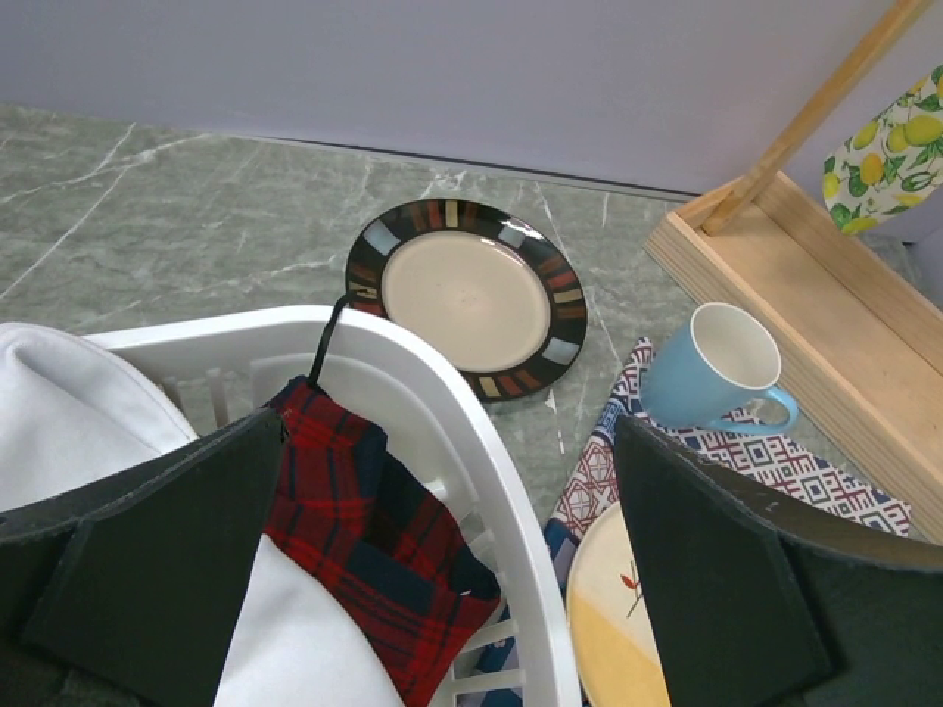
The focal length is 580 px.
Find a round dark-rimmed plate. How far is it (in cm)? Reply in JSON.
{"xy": [453, 268], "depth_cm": 55.1}
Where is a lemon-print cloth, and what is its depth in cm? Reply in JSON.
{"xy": [886, 168], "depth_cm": 43.9}
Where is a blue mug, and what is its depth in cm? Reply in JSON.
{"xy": [688, 368], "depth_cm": 46.2}
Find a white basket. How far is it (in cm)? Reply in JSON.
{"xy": [385, 374], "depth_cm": 32.5}
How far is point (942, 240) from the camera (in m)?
0.82
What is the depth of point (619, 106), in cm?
62.9
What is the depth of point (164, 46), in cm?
50.3
